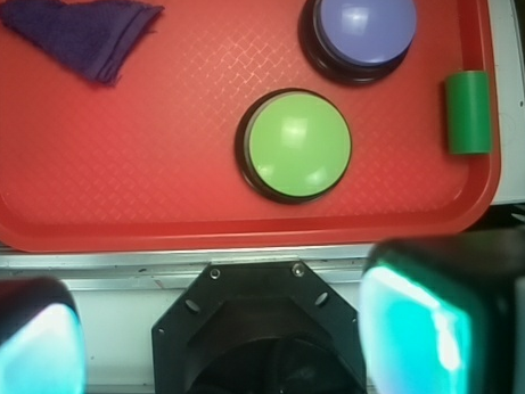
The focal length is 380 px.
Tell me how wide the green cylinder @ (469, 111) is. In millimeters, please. 30 mm
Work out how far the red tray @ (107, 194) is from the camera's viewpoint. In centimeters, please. 28.6 cm
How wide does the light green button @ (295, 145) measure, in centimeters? 7.1 cm
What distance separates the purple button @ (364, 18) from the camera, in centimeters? 26.1 cm
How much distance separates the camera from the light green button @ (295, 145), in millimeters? 258 mm
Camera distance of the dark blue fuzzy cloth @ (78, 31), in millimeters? 280 mm
